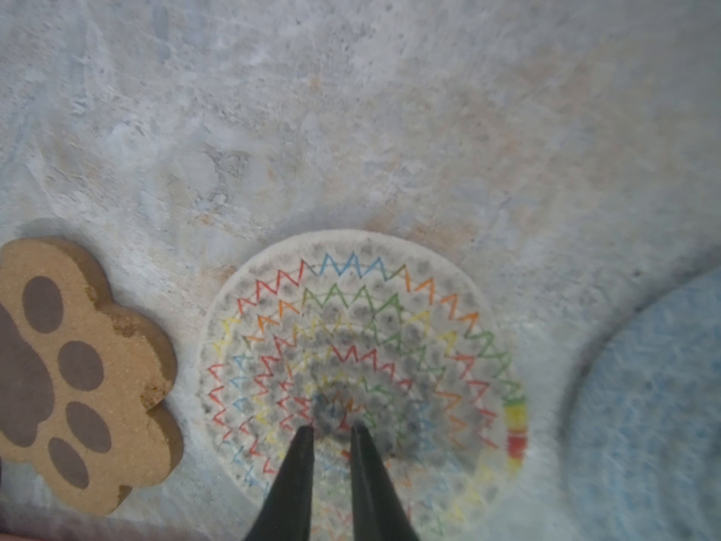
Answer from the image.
Can you tell me which is farther away, the point at column 5, row 117 or the point at column 437, row 78? Tell me briefly. It would be the point at column 5, row 117.
If you measured from the camera, would the point at column 567, row 135 or the point at column 108, row 479 be closer? Tell me briefly. The nearer one is the point at column 567, row 135.
In this picture, how far from the camera is the point at column 510, row 155? Tell me briefly. I'd say 8.0 cm.
How far is the point at column 683, row 413 from me, looking through this camera? Tell me briefly. I'd estimate 8.1 cm.
So how far away from us is the point at column 679, row 244 in this picture? Tell me briefly. The camera is 7.8 cm from the point at column 679, row 244.
